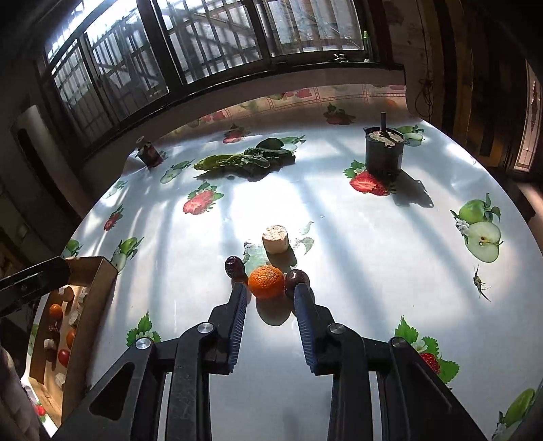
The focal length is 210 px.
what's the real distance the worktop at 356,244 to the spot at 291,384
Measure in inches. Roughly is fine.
6
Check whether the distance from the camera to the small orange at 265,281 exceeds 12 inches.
No.
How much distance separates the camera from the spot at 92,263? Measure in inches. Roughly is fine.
10
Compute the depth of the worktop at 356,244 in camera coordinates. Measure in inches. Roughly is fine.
8
